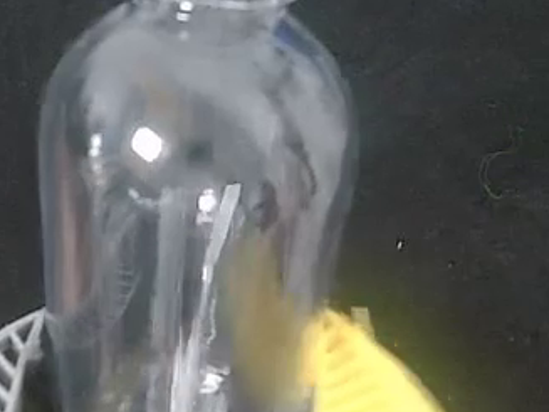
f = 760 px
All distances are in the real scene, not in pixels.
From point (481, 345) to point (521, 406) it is two centimetres.
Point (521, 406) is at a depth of twenty-one centimetres.
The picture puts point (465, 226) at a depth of twenty-two centimetres.
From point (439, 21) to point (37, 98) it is twelve centimetres.
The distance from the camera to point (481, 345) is twenty-one centimetres.
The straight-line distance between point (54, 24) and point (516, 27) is thirteen centimetres.
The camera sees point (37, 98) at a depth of twenty-one centimetres.
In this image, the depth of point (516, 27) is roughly twenty-four centimetres.
